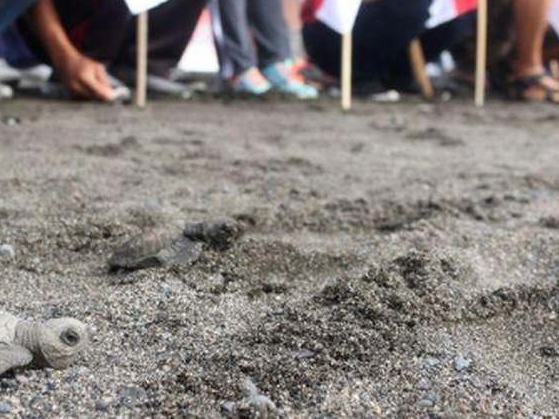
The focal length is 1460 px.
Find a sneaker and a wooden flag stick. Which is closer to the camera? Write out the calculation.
Sneaker: pixel (64, 95), depth: about 296.0 cm
Wooden flag stick: pixel (482, 26), depth: about 349.8 cm
Compare the depths: 296.0 < 349.8
Answer: sneaker
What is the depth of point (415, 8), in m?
3.310
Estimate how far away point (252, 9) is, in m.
3.198
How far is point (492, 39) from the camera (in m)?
3.613
